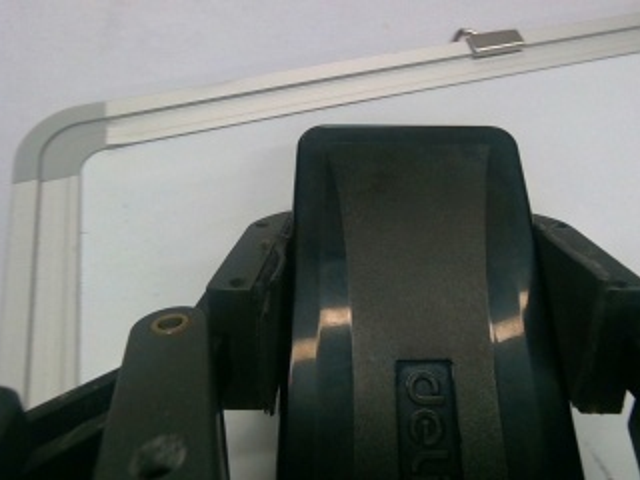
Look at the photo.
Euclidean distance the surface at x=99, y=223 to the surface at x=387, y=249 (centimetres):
8.4
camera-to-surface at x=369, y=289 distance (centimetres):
7.7
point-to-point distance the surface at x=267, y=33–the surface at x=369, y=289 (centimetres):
13.2
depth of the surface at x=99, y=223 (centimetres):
12.3
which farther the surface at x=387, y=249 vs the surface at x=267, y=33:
surface at x=267, y=33
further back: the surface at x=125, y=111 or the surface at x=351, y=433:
surface at x=125, y=111
